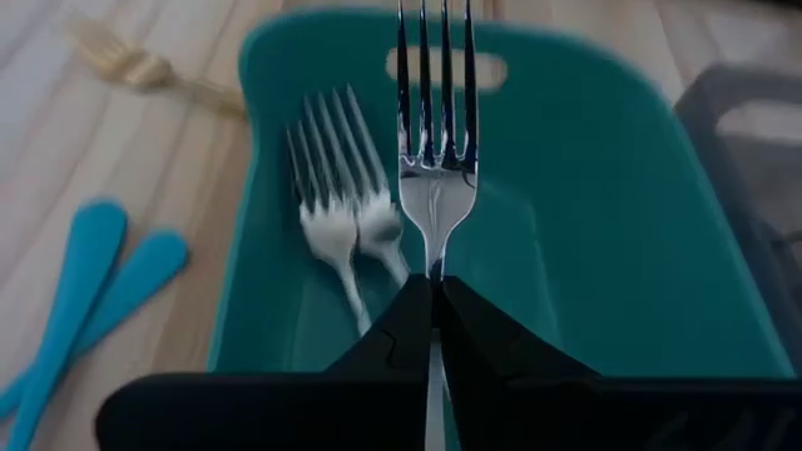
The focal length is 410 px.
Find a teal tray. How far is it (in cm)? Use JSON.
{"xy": [592, 244], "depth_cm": 16.8}
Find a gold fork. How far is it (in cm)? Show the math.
Location: (123, 63)
Opposite edges: (70, 35), (230, 114)
Size in the image = sqrt((230 - 70)^2 + (114 - 35)^2) = 178 px
Actual size: about 9.8 cm
Distance from the camera = focal length * actual size / size in the image = 410 * 9.8 / 178 = 22.6 cm
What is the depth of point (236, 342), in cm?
11.8
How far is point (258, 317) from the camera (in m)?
0.134
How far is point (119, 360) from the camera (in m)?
0.149
